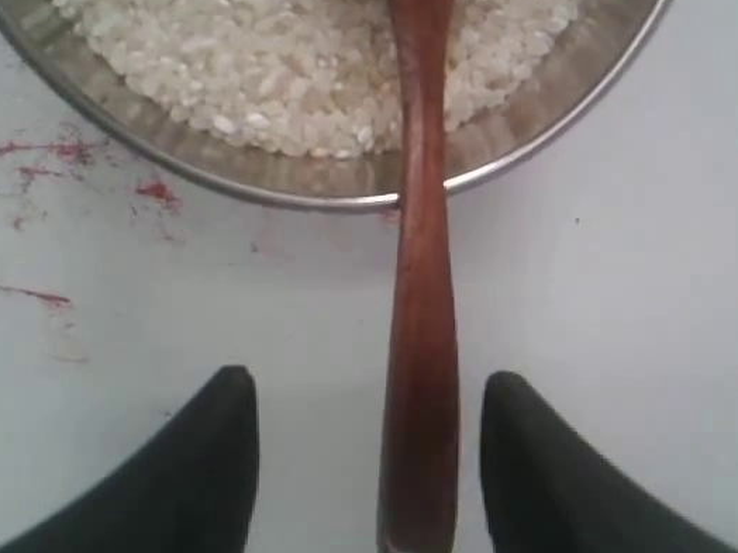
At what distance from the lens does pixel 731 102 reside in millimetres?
221

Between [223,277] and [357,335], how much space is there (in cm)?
4.4

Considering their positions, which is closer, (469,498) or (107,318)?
(107,318)

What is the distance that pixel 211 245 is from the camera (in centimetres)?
19.5

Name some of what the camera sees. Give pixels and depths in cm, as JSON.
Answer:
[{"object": "spoon", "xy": [420, 383], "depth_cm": 12.5}]

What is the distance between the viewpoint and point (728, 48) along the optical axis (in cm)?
21.6

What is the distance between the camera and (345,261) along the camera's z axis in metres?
0.205

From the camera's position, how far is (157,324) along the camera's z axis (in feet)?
0.649

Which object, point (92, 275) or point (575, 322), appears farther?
point (575, 322)

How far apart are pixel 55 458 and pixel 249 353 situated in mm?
62

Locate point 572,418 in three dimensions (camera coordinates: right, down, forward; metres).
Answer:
(0.069, 0.049, 0.238)

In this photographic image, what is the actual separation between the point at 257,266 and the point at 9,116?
73mm

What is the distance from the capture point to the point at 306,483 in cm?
22.2

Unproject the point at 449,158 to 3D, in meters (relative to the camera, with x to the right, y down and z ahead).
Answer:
(0.017, -0.024, 0.143)

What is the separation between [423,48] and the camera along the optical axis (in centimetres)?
12.8

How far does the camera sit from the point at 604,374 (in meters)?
0.237
